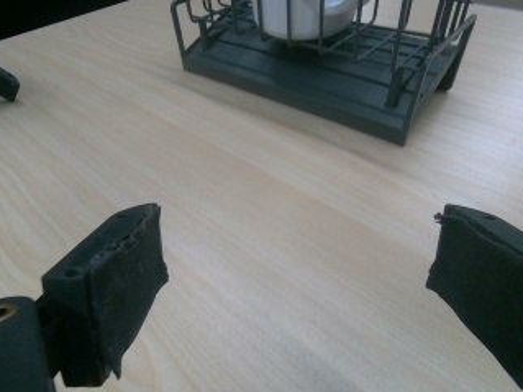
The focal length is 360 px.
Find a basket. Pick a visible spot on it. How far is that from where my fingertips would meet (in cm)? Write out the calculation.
Where the fingertips would meet: pixel (292, 224), depth ≈ 11.2 cm
Basket: pixel (304, 81), depth ≈ 28.3 cm
Ahead = object depth − fingertip depth = 28.3 − 11.2 = 17.1 cm
Right of the fingertips ≈ 2.3 cm
Down from the fingertips ≈ -10.1 cm
Straight-line distance = √(ahead² + right² + down²) = √(17.1² + 2.3² + (-10.1)²) = 20.0 cm
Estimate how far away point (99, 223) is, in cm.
21.1
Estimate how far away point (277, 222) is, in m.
0.204
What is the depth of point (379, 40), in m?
0.279
